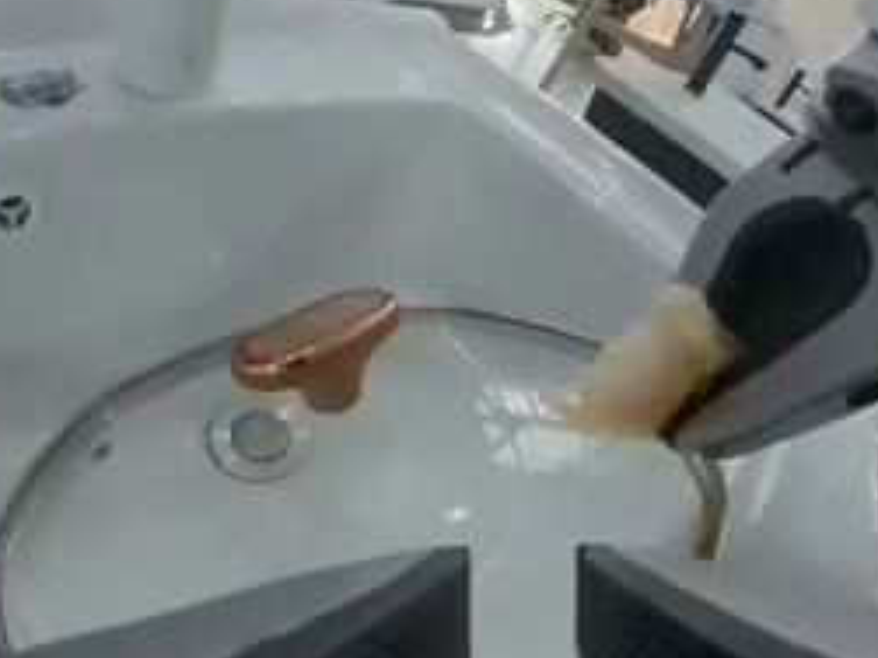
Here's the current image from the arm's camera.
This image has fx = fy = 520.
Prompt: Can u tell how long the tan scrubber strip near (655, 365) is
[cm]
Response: 5.1

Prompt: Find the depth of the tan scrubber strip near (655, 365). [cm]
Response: 14.9

